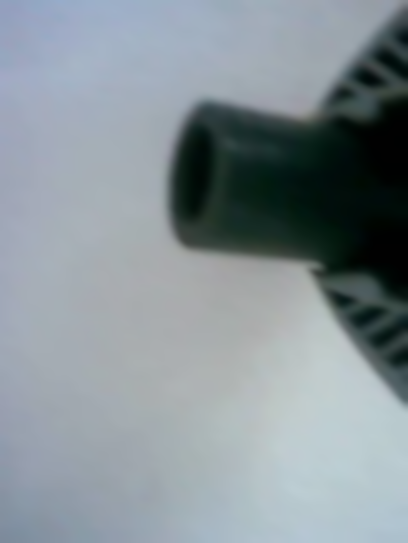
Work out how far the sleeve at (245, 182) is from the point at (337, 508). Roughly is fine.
about 12 centimetres
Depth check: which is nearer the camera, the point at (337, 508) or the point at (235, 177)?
the point at (235, 177)
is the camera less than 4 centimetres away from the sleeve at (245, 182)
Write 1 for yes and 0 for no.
0
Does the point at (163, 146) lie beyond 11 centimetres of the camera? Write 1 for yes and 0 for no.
1
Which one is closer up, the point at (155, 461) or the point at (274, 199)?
the point at (274, 199)
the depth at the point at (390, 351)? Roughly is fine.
about 7 centimetres
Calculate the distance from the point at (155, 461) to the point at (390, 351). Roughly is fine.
about 11 centimetres
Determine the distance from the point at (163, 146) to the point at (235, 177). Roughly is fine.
about 11 centimetres
